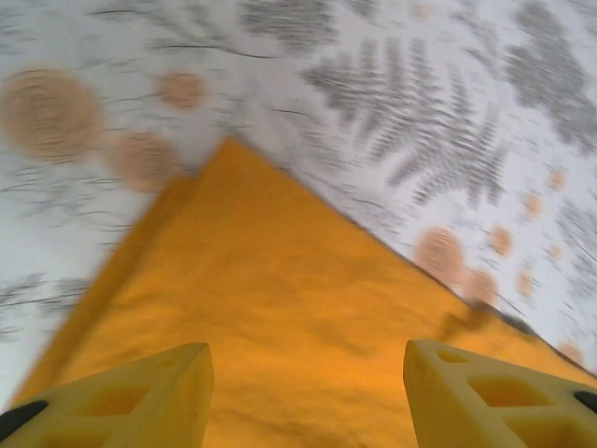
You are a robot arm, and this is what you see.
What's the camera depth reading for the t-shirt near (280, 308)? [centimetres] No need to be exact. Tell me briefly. 17 cm or so.
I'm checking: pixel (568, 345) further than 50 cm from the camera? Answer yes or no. no
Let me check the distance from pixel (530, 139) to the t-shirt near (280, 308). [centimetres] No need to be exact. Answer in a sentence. It's about 23 cm.
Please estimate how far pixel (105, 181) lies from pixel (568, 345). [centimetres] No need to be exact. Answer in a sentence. I'd say 33 cm.
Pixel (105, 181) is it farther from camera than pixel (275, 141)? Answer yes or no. no
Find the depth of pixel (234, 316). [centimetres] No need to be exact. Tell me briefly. 16 cm, roughly.
